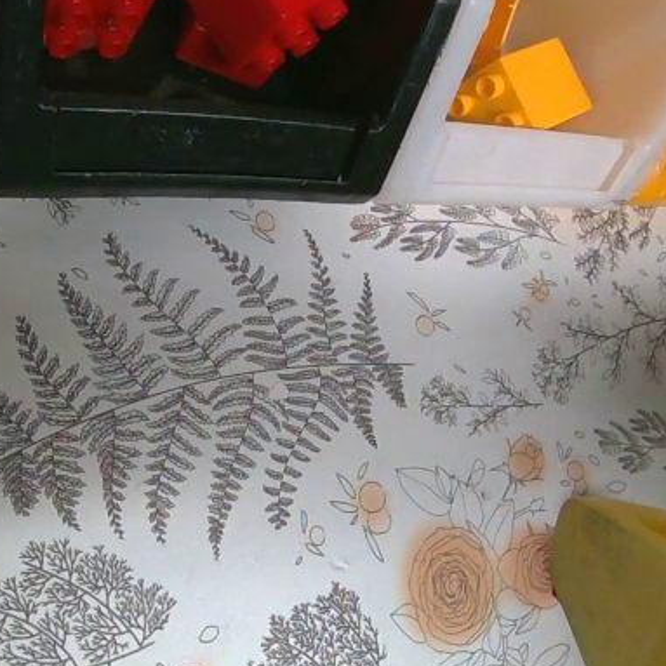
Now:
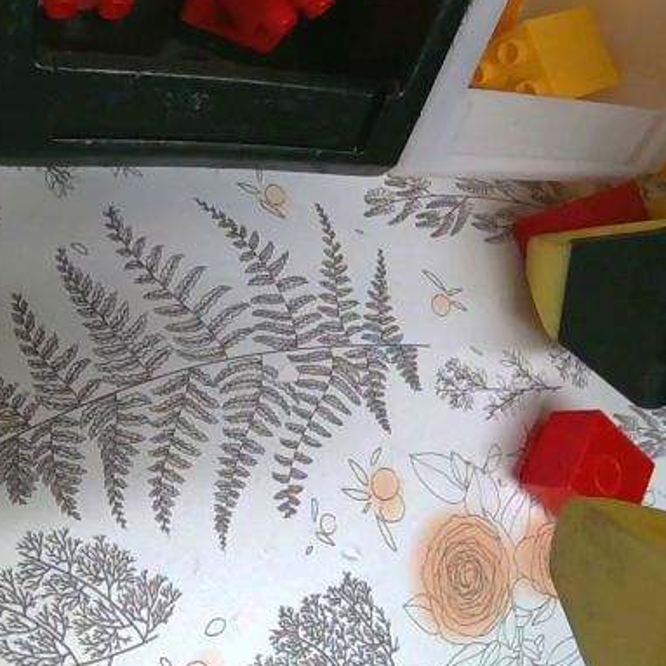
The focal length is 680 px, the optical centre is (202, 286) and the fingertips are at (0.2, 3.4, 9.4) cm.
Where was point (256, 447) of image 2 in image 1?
[248, 462]
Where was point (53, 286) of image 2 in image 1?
[54, 308]
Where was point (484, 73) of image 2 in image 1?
[464, 106]
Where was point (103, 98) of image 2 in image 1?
[102, 134]
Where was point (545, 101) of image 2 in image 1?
[519, 133]
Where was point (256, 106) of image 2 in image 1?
[245, 140]
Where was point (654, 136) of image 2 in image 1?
[626, 164]
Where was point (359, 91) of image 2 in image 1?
[341, 125]
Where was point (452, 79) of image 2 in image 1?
[429, 114]
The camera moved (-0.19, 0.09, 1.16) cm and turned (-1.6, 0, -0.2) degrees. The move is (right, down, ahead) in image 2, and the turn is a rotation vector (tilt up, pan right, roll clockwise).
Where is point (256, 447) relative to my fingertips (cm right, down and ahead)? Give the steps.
Match in image 1: (248, 462)
Lens distortion: small
With the camera's turn undone = (248, 462) rotated by (1.6, 0, 0.2) degrees = (247, 442)
Disparity in x = 247 - 256 = -9 px, too small to triangulate
Estimated depth ≈ 20.2 cm
Right of the camera = (x - centre x) * depth / focal length = (256 - 202) * 20.2 / 680 = 1.6 cm
Down from the camera = (y - centre y) * depth / focal length = (447 - 286) * 20.2 / 680 = 4.8 cm
From the fingertips = (right, down, depth) - fingertips = (1.6, 4.8, 20.2) - (0.2, 3.4, 9.4) = (1.4, 1.4, 10.8) cm
Is that point where the fingertips would close? no
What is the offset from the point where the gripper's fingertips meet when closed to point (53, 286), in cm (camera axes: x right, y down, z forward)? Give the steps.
Match in image 1: (54, 308)
Lens distortion: small
With the camera's turn undone = (54, 308) rotated by (1.6, 0, 0.2) degrees = (54, 288)
Disparity in y = 288 - 286 = 2 px, too small to triangulate
Estimated depth ≈ 18.8 cm
Right of the camera = (x - centre x) * depth / focal length = (53 - 202) * 18.8 / 680 = -4.1 cm
Down from the camera = (y - centre y) * depth / focal length = (286 - 286) * 18.8 / 680 = 0.0 cm
From the fingertips = (right, down, depth) - fingertips = (-4.1, 0.0, 18.8) - (0.2, 3.4, 9.4) = (-4.3, -3.4, 9.4) cm
Is that point where the fingertips would close? no
